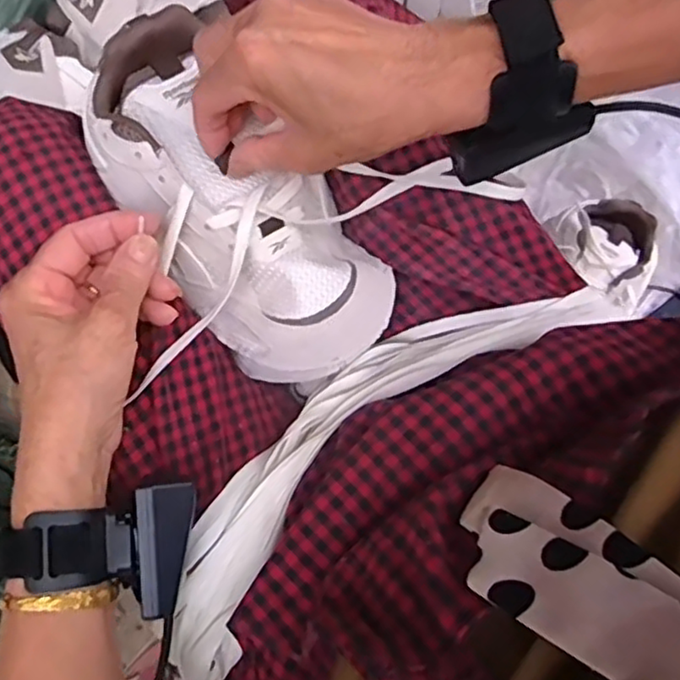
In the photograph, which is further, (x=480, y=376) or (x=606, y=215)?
(x=606, y=215)

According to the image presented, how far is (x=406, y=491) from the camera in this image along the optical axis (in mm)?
315

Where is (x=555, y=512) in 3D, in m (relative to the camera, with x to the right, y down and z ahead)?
(0.078, 0.063, 0.244)

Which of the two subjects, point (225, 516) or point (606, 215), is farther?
point (606, 215)

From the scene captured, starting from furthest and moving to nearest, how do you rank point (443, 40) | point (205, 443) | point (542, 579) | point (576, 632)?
point (205, 443)
point (443, 40)
point (542, 579)
point (576, 632)

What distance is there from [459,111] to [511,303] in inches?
5.67

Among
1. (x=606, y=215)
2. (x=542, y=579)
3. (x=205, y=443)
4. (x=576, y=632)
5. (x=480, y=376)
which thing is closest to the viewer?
(x=576, y=632)

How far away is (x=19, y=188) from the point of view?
378 mm

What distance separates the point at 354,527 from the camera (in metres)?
0.327

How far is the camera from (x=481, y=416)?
0.327 metres

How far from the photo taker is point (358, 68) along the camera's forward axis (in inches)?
11.96

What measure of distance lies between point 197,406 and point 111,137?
161 millimetres

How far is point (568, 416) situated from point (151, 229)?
0.235 m

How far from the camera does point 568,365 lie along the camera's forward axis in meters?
0.337

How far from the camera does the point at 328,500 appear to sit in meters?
0.332

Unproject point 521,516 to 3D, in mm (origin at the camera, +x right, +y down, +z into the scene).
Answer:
(68, 66, 249)

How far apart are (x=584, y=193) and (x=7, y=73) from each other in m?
0.700

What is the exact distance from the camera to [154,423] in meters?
0.375

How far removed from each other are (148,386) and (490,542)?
219mm

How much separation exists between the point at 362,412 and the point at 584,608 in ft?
0.602

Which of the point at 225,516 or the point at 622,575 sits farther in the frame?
the point at 225,516

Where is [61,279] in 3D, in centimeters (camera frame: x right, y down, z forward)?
(-14.3, -3.1, 33.5)

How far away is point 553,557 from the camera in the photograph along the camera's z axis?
0.226m
